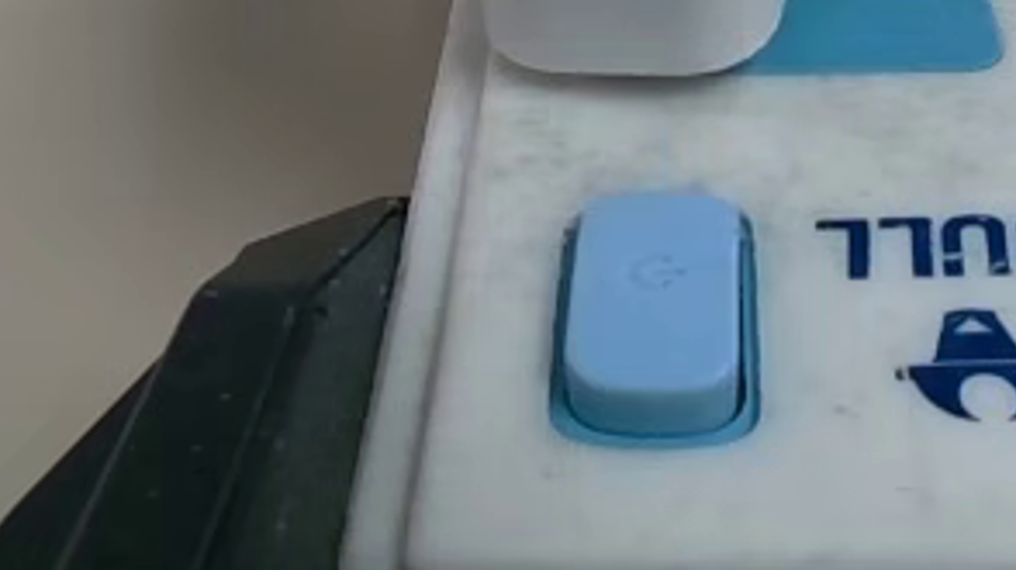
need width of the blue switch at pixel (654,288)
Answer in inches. Approx. 0.5 inches.
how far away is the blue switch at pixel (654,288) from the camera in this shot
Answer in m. Approx. 0.087 meters.
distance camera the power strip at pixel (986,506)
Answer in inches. Approx. 3.1 inches.
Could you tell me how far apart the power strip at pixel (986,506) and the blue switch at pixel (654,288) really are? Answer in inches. Approx. 0.9 inches.
